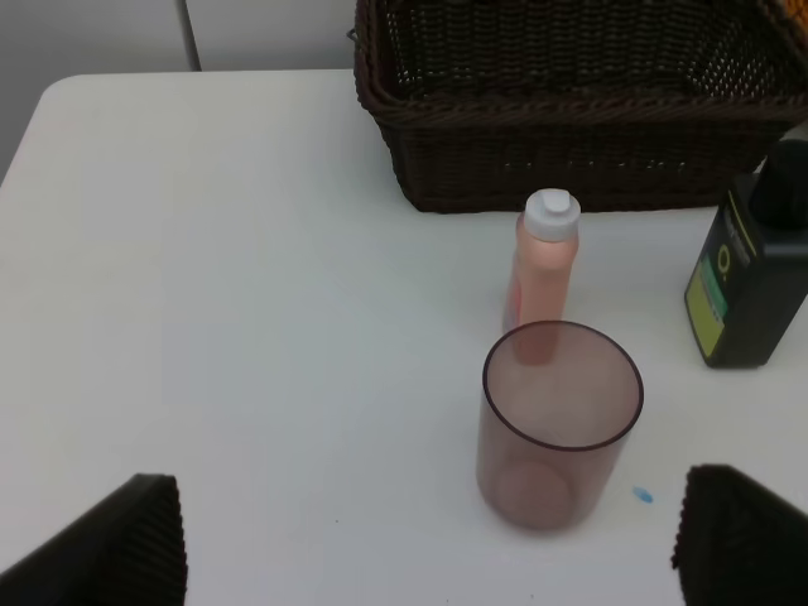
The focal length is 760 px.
Q: Sweeping upward from the bottom border of the picture, would the dark green bottle at (748, 289) be reached before the cup?
[A] yes
[B] no
A: [B] no
Q: If the photo were rotated 90 degrees clockwise, which would be further right: the cup or the pink bottle at (548, 221)?
[A] the cup
[B] the pink bottle
A: [B] the pink bottle
Q: Which has fewer pixel columns between it and the image's left edge: the cup or the dark green bottle at (748, 289)?
[A] the dark green bottle
[B] the cup
A: [B] the cup
Q: From the viewpoint of someone facing the lens, which side is the dark green bottle at (748, 289) on when compared to the pink bottle at (548, 221), right or left?
[A] right
[B] left
A: [B] left
Q: If the gripper's lateral error is its position minus the cup's, with rightward positive in the camera view, is that error positive or negative?
[A] negative
[B] positive
A: [A] negative
Q: Moving the pink bottle at (548, 221) the least distance sideways to touch a side border, which border, right or left, would it touch?
[A] right
[B] left
A: [A] right
